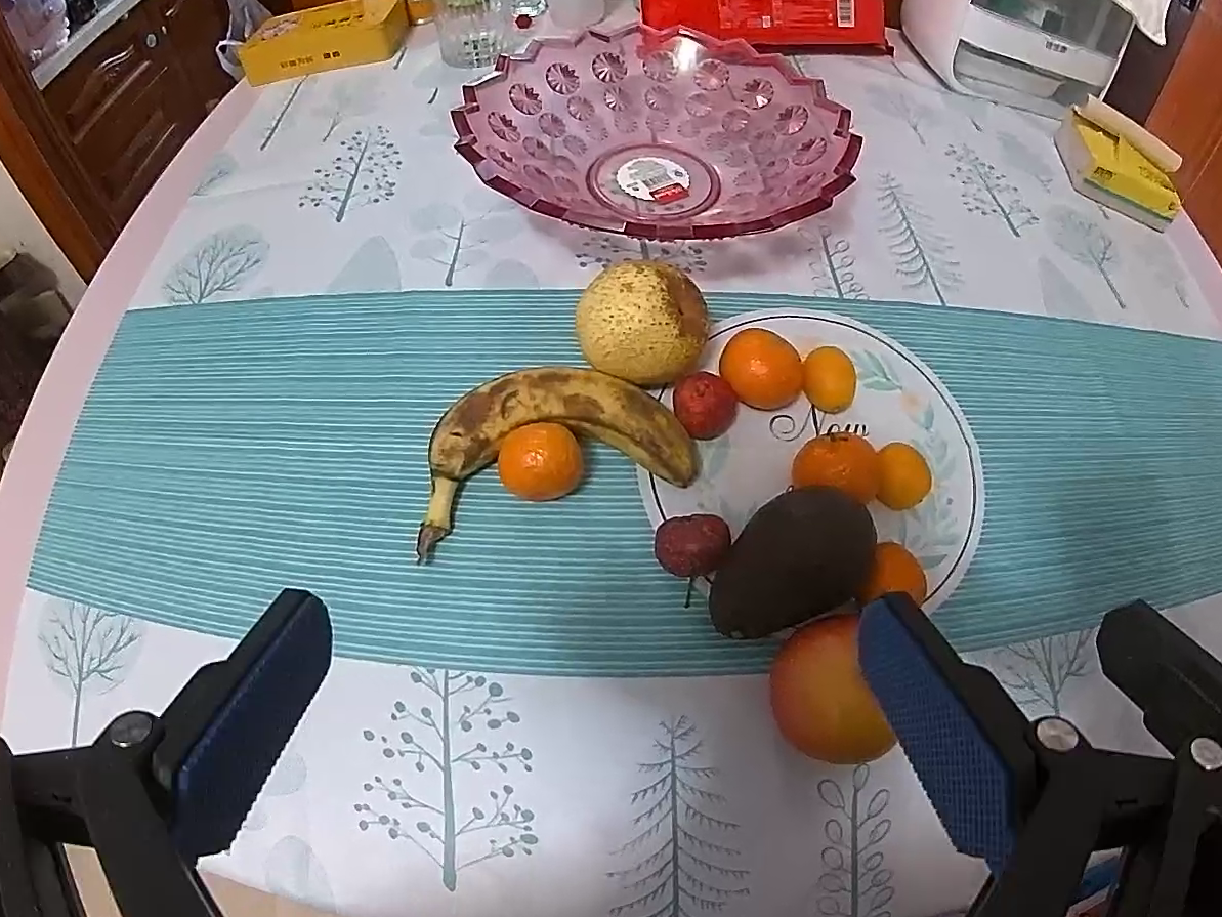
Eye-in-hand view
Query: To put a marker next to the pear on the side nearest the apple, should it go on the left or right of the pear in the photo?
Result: right
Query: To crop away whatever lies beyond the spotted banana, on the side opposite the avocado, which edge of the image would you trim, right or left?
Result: left
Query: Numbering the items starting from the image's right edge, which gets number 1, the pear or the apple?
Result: the apple
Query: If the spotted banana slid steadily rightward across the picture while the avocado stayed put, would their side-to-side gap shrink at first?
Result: yes
